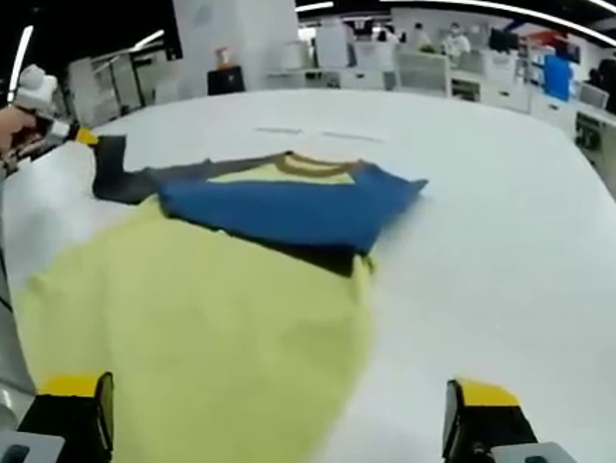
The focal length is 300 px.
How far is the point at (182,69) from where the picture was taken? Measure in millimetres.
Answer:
3171 millimetres
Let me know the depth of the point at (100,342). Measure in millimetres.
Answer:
171 millimetres
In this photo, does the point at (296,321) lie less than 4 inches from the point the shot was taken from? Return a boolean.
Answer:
false
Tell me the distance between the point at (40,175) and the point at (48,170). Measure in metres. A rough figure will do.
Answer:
0.04 metres
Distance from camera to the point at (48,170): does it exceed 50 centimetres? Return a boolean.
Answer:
true
